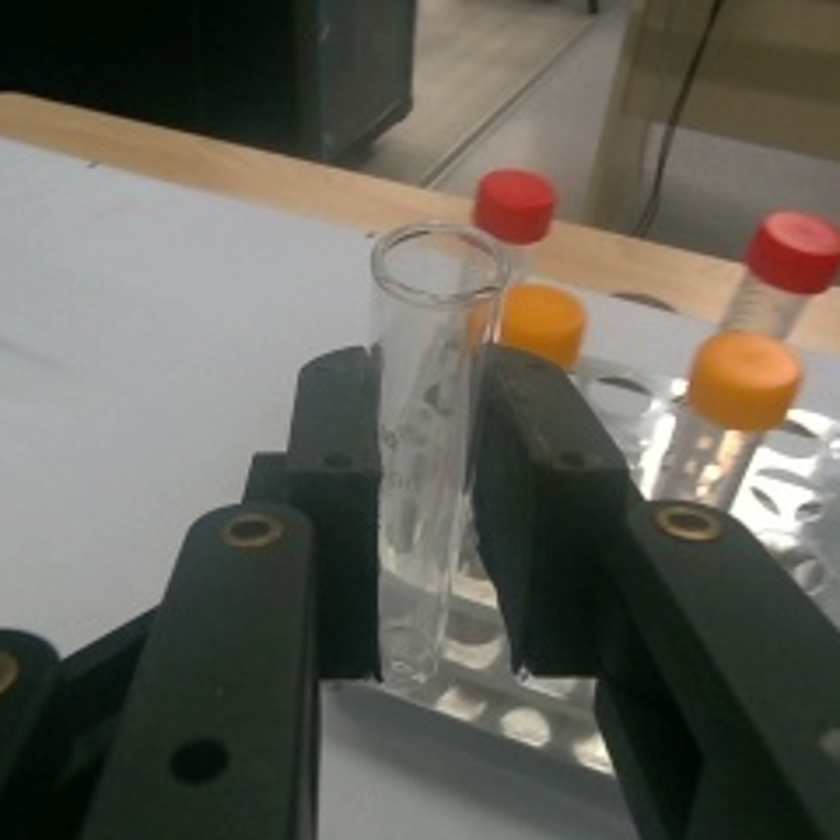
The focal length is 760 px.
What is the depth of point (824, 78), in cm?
125.6
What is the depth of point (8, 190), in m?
0.465
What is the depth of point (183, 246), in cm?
42.1
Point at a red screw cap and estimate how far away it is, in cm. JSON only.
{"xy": [799, 246], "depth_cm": 17.5}
